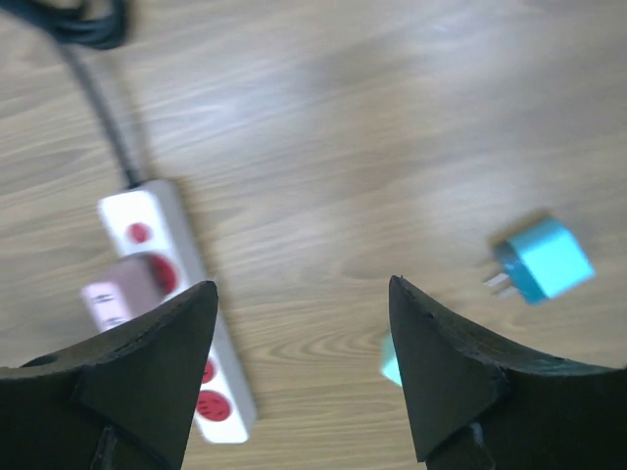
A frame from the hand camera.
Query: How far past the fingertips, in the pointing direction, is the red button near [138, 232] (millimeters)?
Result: 103
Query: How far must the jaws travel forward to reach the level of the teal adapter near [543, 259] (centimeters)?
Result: 6.4
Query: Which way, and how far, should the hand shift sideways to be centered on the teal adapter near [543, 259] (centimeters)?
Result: right 15.0
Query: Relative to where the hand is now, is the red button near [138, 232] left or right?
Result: left
